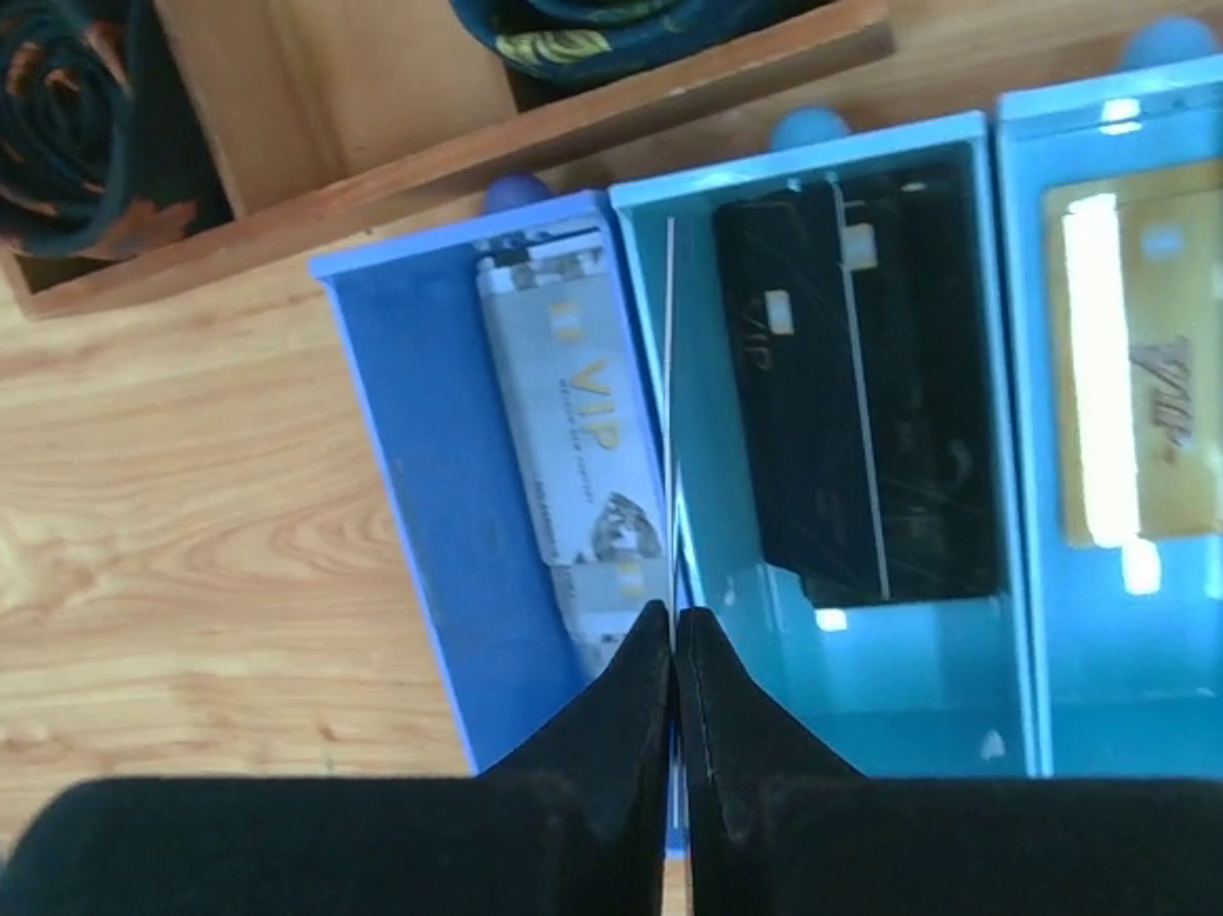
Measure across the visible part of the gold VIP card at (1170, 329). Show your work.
Actual size ~ 9.4 cm
Edge pixels: (1161, 171), (1183, 534)
Apparent size = sqrt((1183 - 1161)**2 + (534 - 171)**2) = 364 px
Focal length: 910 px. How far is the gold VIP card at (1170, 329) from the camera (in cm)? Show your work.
Depth = focal length * actual size / apparent size = 910 * 9.4 / 364 = 23.5 cm
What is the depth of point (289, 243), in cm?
26.4
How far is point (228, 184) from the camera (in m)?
0.24
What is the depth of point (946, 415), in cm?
22.3
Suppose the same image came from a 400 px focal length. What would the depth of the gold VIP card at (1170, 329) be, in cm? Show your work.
Depth = focal length * actual size / apparent size = 400 * 9.4 / 364 = 10.3 cm
